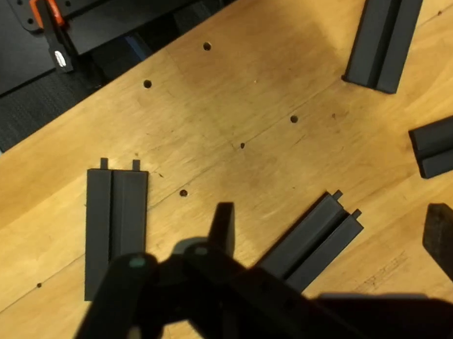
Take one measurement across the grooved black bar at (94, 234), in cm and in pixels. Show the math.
Actual size ≈ 2.6 cm
Opposite edges: (86, 234), (109, 235)
Apparent size = √((109 - 86)² + (235 - 234)²) = 23 px
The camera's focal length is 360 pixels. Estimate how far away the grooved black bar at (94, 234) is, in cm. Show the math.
Depth = focal length × actual size / apparent size = 360 × 2.6 / 23 = 40.7 cm
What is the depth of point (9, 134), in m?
1.221
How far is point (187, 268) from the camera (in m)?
0.110
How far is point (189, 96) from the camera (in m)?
0.415
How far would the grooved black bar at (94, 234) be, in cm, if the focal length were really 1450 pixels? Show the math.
Depth = focal length × actual size / apparent size = 1450 × 2.6 / 23 = 163.9 cm
